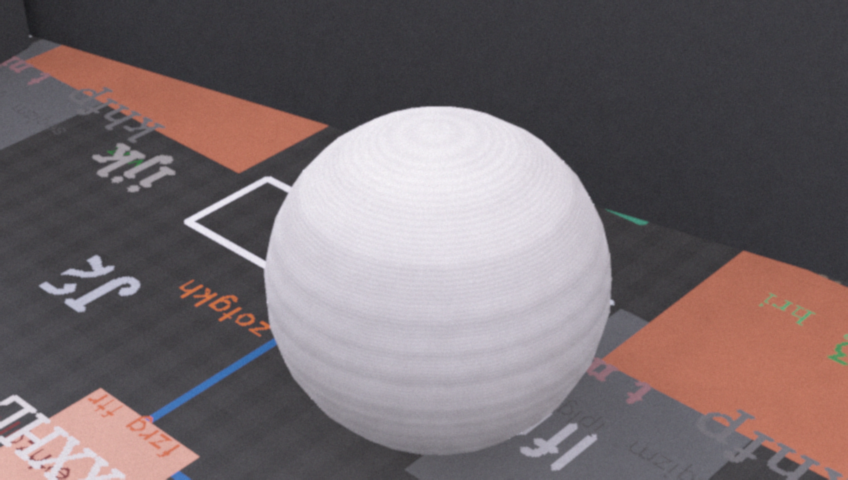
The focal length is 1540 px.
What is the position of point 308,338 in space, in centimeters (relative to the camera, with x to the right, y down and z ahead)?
(-2.1, 1.8, 27.6)

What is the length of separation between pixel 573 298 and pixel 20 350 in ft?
0.431

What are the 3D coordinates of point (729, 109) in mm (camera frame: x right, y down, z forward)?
(69, -29, 345)

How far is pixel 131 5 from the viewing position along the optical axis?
1.424 ft

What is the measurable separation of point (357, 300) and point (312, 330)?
0.040 feet

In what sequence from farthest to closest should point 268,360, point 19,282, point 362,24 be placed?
point 362,24 > point 19,282 > point 268,360

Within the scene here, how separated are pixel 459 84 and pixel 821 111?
0.093m

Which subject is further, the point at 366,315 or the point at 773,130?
the point at 773,130

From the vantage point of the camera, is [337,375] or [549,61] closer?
[337,375]

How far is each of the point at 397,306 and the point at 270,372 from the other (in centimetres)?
7.1

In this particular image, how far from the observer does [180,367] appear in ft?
1.084

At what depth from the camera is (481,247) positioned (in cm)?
26.5

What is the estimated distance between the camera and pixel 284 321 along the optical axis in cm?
28.1

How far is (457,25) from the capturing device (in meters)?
0.375

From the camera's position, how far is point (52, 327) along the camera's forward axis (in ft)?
1.126

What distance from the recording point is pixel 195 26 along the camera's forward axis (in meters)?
0.424

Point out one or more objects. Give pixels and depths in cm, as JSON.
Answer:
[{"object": "ball", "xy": [438, 280], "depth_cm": 26.4}]

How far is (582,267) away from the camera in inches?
10.89
